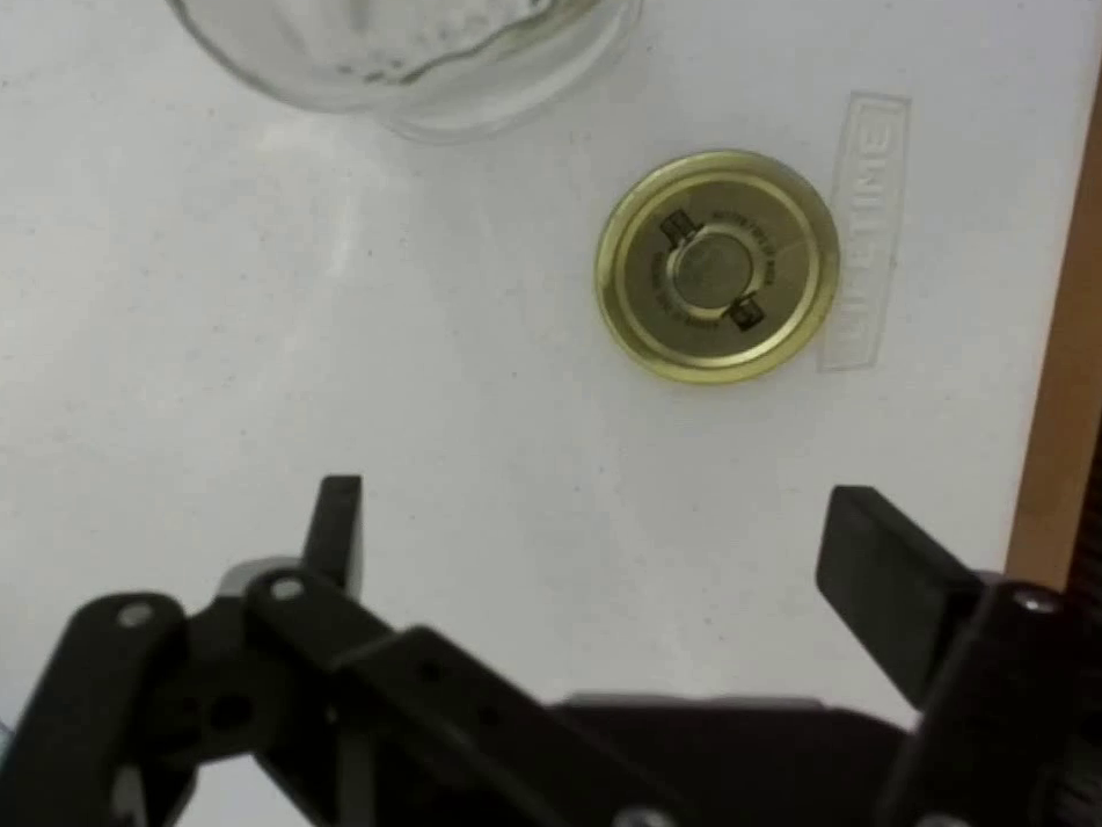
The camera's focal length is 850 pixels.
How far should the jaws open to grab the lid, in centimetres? 6.6 cm
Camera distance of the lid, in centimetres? 24.2 cm
